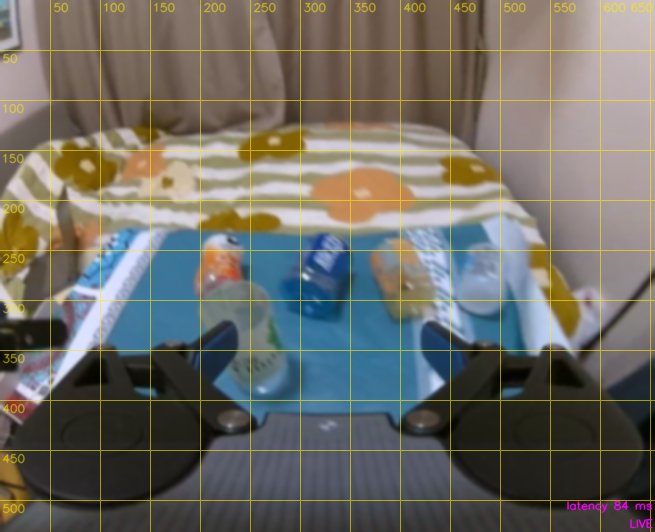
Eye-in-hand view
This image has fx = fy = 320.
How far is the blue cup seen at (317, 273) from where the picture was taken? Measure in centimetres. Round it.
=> About 35cm.
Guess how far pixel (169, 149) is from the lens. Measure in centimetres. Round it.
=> About 117cm.
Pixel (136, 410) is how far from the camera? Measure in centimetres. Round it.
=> About 5cm.
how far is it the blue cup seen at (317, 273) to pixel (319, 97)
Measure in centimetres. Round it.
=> About 126cm.
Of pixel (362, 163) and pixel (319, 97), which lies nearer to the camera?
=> Pixel (362, 163).
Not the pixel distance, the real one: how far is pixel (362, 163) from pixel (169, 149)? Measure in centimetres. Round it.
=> About 80cm.
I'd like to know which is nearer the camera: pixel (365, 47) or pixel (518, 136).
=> Pixel (518, 136).
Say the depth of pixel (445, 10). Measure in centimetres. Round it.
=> About 100cm.
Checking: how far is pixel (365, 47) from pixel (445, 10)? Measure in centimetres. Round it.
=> About 42cm.
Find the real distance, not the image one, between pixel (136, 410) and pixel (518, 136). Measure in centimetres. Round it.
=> About 127cm.
